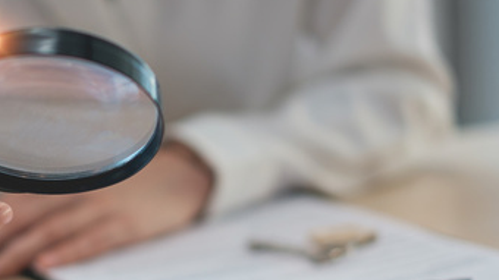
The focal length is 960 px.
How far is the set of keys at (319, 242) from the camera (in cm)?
88.0
